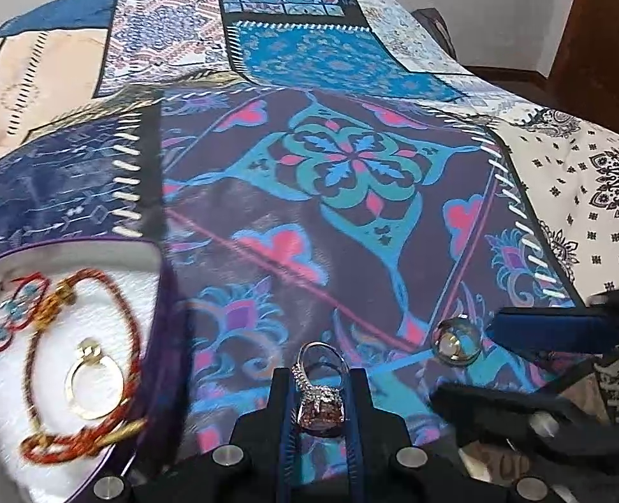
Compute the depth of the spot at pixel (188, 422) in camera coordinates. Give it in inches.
about 4.6 inches
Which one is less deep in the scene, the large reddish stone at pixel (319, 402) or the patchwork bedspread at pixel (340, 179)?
the large reddish stone
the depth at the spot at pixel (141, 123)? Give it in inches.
about 7.7 inches
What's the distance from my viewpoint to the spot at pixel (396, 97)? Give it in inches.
about 14.6 inches
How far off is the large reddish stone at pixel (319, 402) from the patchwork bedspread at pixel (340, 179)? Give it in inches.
about 4.0 inches
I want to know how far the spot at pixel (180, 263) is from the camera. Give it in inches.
about 6.2 inches
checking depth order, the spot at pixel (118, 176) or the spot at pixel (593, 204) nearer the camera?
the spot at pixel (118, 176)
